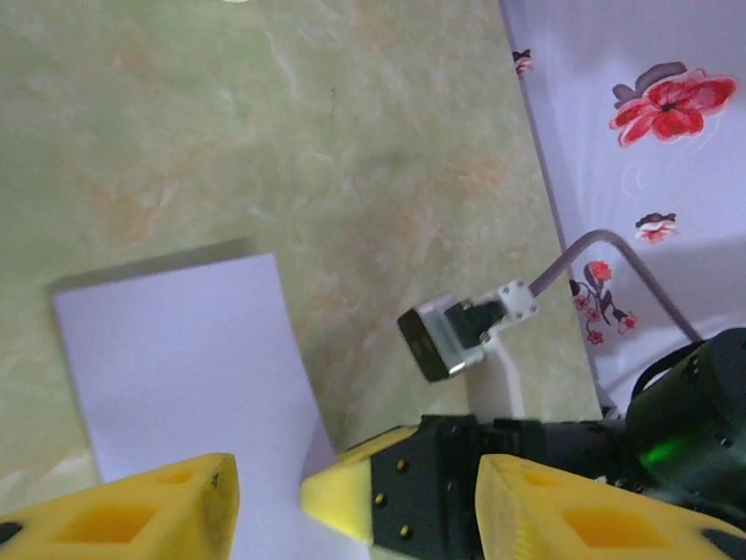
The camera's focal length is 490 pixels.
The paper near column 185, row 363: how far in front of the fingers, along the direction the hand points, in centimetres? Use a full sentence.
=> The approach-axis offset between the TCP and the paper near column 185, row 363 is 10.5 cm.
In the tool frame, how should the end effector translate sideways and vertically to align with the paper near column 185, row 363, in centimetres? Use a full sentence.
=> The sideways and vertical offset from the gripper's axis to the paper near column 185, row 363 is 7.8 cm left and 6.0 cm down.
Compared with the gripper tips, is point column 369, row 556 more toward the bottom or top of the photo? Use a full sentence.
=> Point column 369, row 556 is closer to the bottom edge than the gripper tips.
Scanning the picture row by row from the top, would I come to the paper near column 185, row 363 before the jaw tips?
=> Yes.
